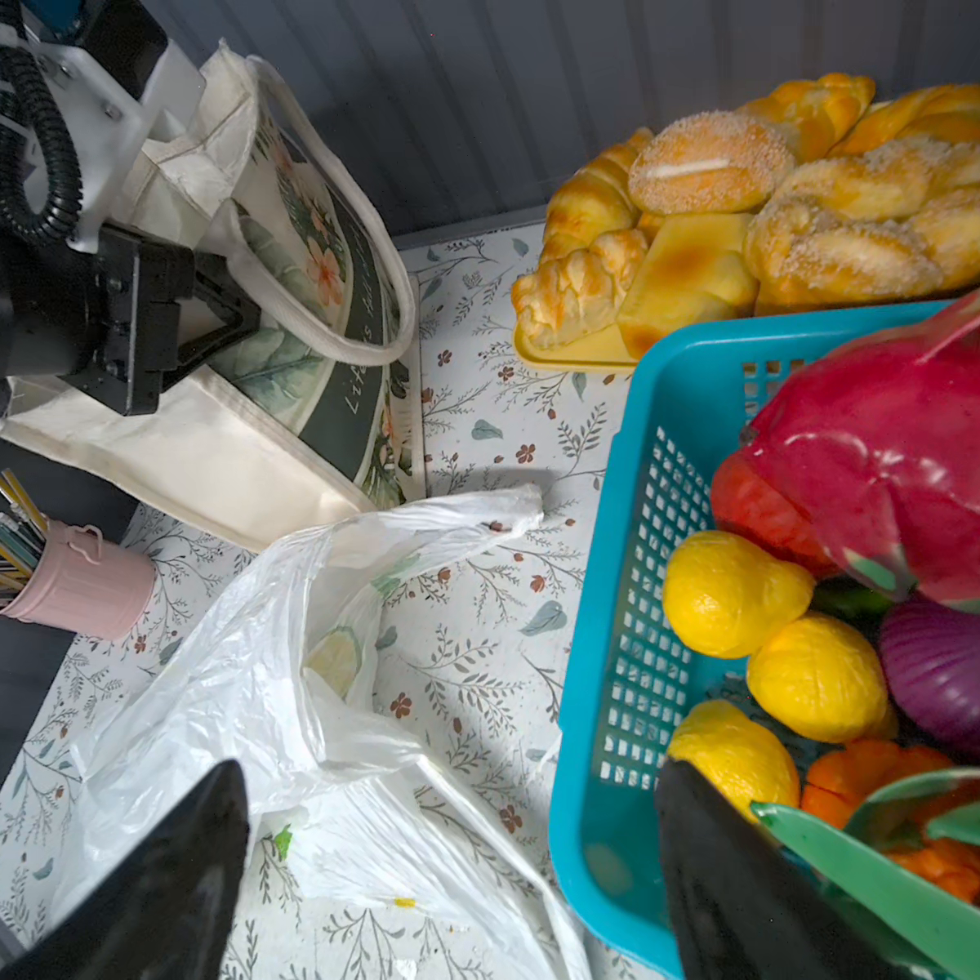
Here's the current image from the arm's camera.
If someone wants the gripper to touch the lemons, which way, left or right, should they move it in the camera's view?
right
From the camera's perspective, if the gripper moves sideways to knock the lemons aside, is the gripper side farthest from the lemons its left or right?
left
Should someone push the tote leftward, as the camera sees it, to bring it within the gripper's reach?
no
Would a small leftward step of the gripper, as seen by the wrist camera, shrink its side-to-side gap to the tote?
yes
